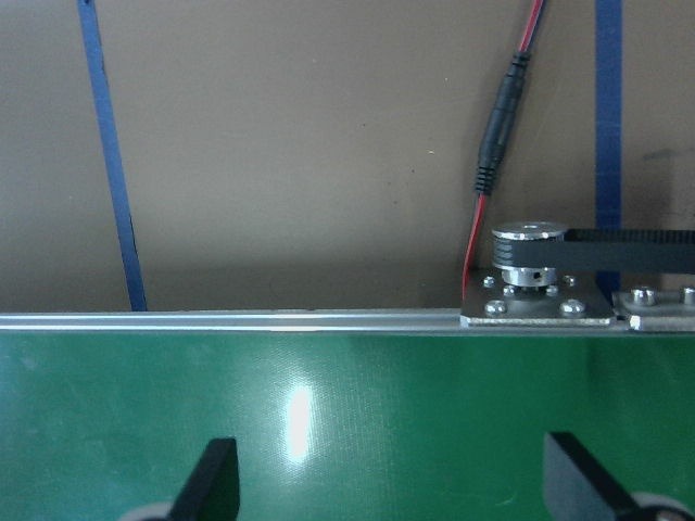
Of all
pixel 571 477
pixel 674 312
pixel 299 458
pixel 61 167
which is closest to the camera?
pixel 571 477

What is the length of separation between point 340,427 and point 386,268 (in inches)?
3.27

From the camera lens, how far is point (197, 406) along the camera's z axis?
20.5cm

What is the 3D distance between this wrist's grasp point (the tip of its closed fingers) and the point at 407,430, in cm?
2.6

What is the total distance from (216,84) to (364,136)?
0.258 feet

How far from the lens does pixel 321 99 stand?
23.5 centimetres

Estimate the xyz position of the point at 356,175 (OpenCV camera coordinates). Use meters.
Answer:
(0.001, -0.039, 0.239)

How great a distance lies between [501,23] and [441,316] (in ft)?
0.415

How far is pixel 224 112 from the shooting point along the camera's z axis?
248 millimetres

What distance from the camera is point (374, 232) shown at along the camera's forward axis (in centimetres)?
24.3

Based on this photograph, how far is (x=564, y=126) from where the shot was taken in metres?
0.213

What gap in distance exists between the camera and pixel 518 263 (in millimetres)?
186

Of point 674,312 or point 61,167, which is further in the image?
point 61,167

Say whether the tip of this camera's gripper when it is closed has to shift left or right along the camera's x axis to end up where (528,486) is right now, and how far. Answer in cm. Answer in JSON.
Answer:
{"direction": "right", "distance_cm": 5.1}

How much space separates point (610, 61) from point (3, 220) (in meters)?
0.331

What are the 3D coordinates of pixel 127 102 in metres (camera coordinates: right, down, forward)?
(-0.117, -0.080, 0.260)

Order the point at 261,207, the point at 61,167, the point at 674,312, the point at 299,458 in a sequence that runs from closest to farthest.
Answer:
1. the point at 674,312
2. the point at 299,458
3. the point at 261,207
4. the point at 61,167

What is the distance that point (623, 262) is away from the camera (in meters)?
0.170

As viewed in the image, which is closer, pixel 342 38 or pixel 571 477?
pixel 571 477

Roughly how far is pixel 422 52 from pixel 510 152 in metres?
0.058

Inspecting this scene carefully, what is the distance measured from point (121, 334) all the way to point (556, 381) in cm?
16.8

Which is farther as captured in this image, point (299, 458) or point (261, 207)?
point (261, 207)

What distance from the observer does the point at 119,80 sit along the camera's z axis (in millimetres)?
258

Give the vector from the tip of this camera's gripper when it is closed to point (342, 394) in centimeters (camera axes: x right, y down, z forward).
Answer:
(-1.5, -0.9, 2.8)

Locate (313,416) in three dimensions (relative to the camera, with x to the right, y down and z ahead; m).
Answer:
(-0.016, 0.061, 0.193)

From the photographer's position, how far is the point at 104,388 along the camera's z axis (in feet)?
0.704

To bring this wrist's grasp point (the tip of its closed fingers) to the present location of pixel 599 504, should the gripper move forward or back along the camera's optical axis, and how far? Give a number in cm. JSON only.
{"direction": "back", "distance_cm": 4.7}
